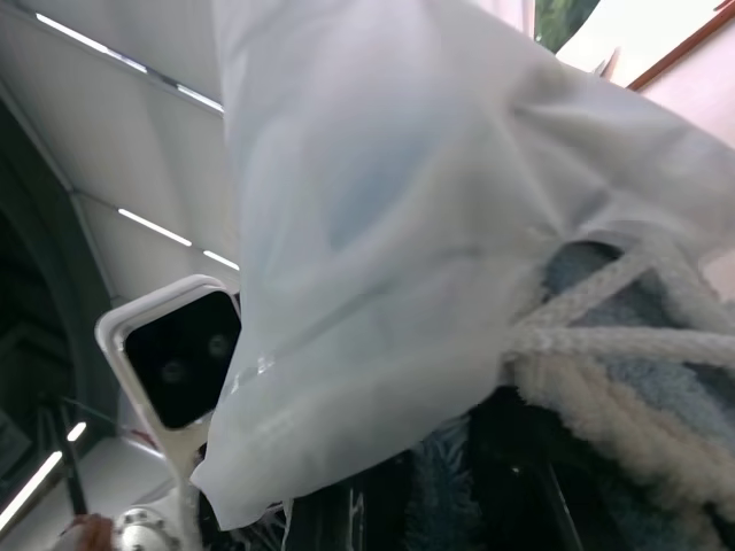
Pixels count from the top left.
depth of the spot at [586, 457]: 6.1 cm
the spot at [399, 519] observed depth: 6.6 cm
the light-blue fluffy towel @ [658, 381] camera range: 6.1 cm
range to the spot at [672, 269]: 6.6 cm
